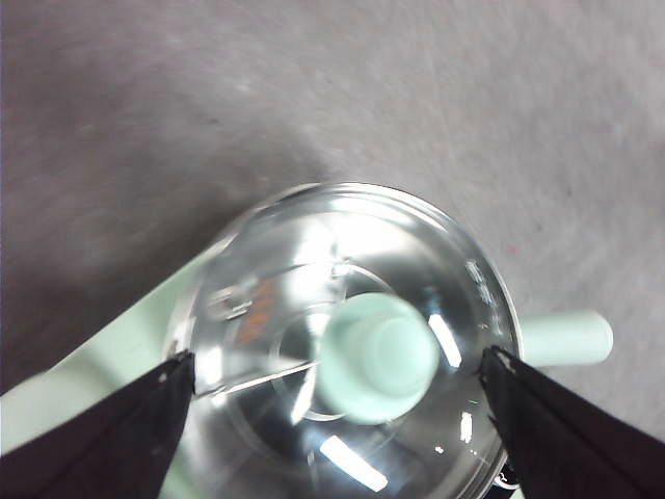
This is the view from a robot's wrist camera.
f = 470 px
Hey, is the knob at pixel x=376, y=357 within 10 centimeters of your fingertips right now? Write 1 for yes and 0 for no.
1
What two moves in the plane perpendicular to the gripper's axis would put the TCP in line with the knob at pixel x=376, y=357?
1.2 centimeters to the right, 2.2 centimeters down
